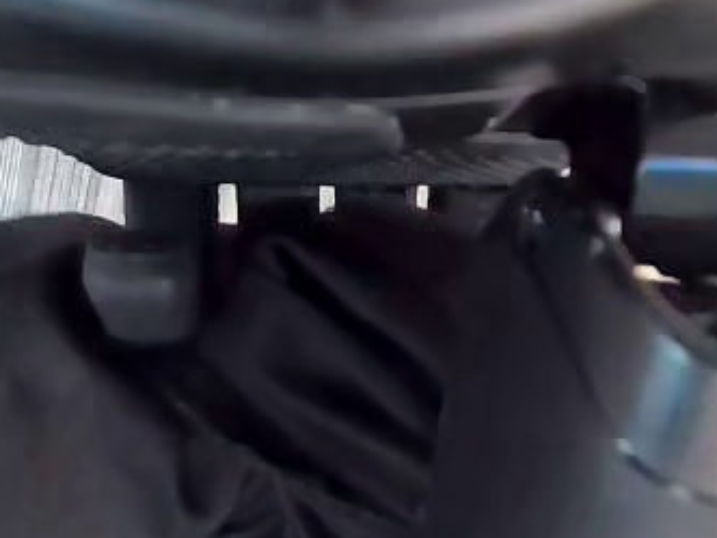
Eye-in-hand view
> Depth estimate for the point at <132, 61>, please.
roughly 5.4 cm
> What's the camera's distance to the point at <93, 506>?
roughly 9.2 cm
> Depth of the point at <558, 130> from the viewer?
roughly 6.2 cm
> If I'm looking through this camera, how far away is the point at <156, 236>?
roughly 9.6 cm
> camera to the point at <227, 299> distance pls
roughly 10.2 cm
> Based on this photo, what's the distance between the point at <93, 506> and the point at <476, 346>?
roughly 6.3 cm
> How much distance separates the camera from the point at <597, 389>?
roughly 4.8 cm
